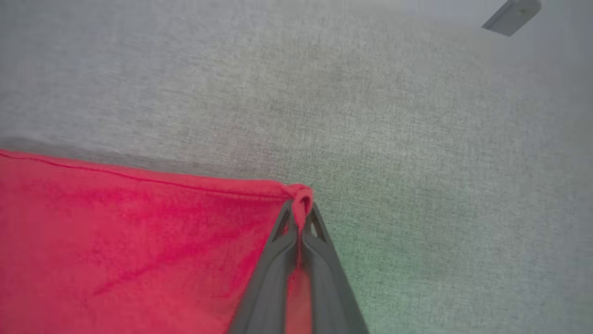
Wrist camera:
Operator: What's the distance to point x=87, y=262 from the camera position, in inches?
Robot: approx. 4.4 in
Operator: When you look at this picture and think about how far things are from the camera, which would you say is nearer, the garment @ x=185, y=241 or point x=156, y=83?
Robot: the garment @ x=185, y=241
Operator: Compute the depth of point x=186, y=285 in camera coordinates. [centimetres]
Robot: approx. 11.4 cm
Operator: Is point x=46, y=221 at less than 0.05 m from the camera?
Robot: nope
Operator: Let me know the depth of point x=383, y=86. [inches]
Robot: approx. 6.1 in
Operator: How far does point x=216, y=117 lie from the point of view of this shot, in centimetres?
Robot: approx. 14.2 cm
